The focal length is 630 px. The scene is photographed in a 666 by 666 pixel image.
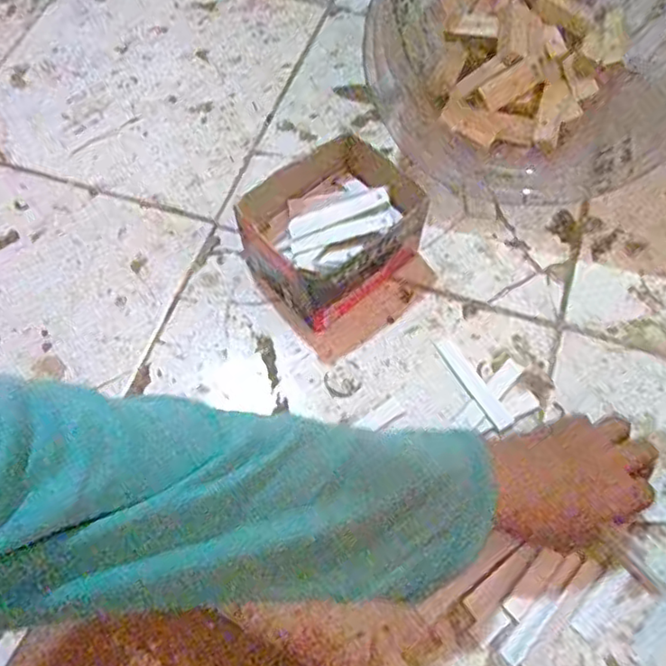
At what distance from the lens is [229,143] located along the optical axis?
57.9cm

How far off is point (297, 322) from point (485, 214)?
191mm

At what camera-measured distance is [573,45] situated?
1.852 ft

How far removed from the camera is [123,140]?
58.3 cm

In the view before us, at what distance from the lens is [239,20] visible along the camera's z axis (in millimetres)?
652

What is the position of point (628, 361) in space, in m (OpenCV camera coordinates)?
(0.225, 0.022, 0.487)

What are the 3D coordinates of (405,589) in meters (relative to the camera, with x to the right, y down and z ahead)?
(0.038, 0.133, 0.331)

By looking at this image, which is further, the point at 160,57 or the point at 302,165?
the point at 160,57

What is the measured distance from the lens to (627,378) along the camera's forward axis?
1.577 ft

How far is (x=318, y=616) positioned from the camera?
0.41 metres

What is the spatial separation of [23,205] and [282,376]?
286mm

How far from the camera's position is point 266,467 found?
271 mm

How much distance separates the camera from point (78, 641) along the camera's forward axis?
37.3 centimetres

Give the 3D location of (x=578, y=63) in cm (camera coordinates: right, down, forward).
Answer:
(21.9, -24.0, 56.4)

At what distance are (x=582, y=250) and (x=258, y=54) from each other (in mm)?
369

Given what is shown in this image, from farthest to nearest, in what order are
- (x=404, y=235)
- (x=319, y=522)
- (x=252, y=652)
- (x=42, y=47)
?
(x=42, y=47)
(x=404, y=235)
(x=252, y=652)
(x=319, y=522)

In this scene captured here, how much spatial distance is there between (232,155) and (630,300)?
14.21 inches

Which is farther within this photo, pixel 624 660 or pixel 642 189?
pixel 642 189

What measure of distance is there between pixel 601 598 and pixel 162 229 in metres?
0.43

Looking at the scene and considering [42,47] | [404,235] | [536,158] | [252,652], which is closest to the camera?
[252,652]

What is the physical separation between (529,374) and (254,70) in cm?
39.5

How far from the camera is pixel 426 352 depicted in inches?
19.20

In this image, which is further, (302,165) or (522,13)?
(522,13)
